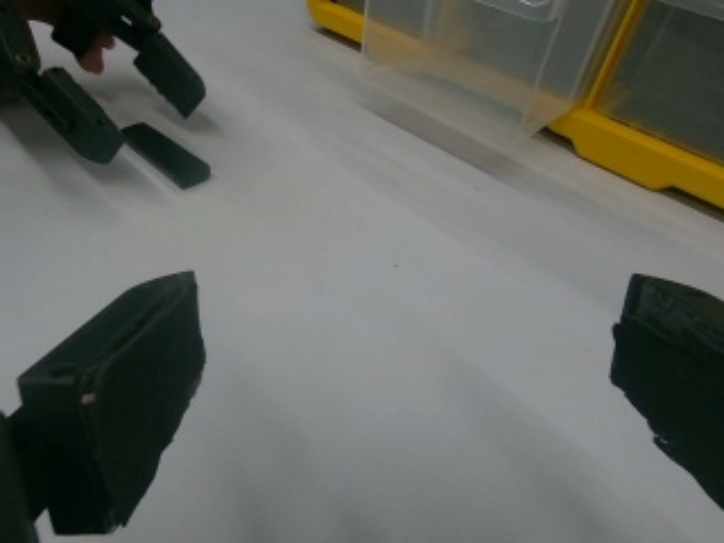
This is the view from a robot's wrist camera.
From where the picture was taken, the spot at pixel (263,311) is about 0.20 m away.
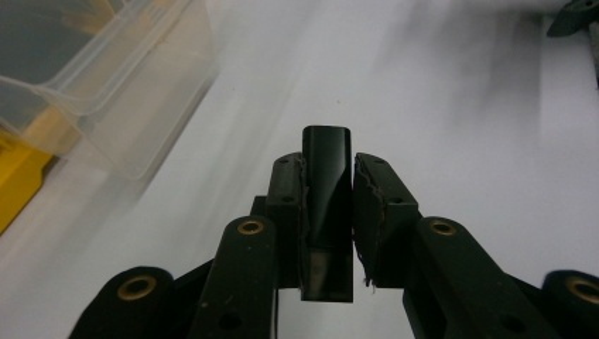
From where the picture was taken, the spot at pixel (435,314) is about 0.06 m away.
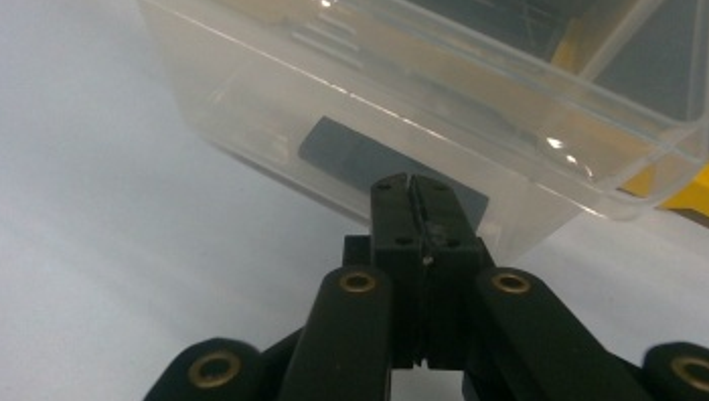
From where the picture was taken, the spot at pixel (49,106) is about 0.17 m away.
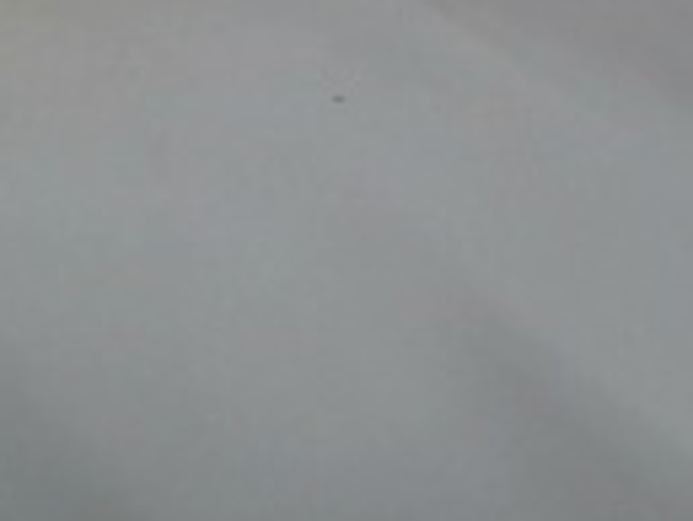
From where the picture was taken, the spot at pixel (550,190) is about 0.22 m away.
